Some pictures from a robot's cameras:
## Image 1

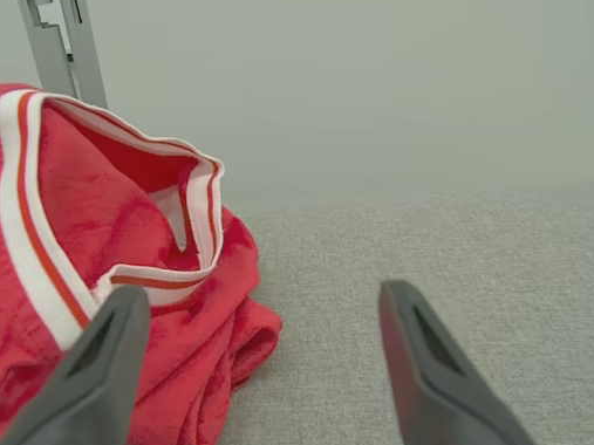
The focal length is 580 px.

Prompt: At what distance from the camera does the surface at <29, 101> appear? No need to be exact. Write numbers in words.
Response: two hundred ten millimetres

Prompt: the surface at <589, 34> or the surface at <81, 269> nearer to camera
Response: the surface at <81, 269>

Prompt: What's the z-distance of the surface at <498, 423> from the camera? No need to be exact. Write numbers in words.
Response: seventy-eight millimetres

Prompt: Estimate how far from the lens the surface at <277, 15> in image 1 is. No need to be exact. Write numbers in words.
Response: six hundred ninety-four millimetres

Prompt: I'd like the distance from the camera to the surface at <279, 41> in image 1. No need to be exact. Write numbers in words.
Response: seven hundred seven millimetres

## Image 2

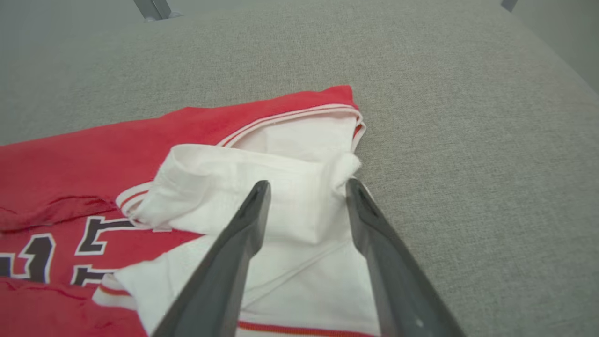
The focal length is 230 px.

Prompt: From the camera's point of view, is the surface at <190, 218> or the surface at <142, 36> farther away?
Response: the surface at <142, 36>

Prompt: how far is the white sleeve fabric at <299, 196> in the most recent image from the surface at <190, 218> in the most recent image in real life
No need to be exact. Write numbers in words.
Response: sixty-seven millimetres

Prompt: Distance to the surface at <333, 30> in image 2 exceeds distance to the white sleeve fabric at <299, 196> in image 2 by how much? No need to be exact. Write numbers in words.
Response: one hundred twenty-four millimetres

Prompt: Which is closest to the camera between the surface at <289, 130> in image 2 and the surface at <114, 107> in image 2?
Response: the surface at <289, 130> in image 2

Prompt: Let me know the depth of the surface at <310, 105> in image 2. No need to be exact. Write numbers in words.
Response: one hundred fifty-three millimetres

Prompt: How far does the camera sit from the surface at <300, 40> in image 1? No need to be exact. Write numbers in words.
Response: seven hundred ten millimetres

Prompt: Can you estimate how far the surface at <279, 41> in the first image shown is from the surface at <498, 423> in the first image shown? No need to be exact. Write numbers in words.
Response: six hundred seventy-six millimetres

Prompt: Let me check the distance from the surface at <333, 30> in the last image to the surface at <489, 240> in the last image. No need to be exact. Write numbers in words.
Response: two hundred thirty-three millimetres

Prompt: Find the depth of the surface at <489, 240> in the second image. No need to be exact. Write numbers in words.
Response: one hundred thirty-seven millimetres

